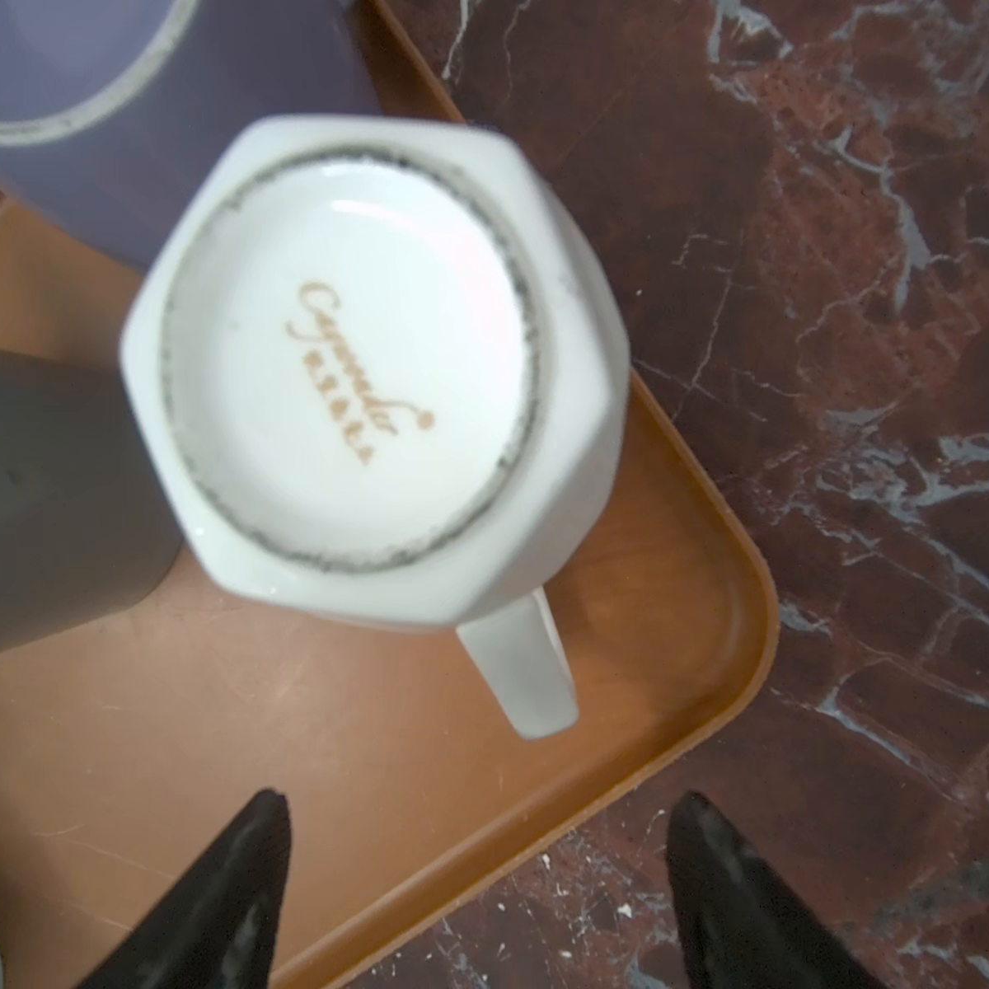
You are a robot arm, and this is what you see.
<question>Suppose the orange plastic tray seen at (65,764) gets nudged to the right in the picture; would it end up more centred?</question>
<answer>yes</answer>
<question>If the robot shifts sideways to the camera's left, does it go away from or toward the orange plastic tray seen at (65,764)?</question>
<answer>toward</answer>
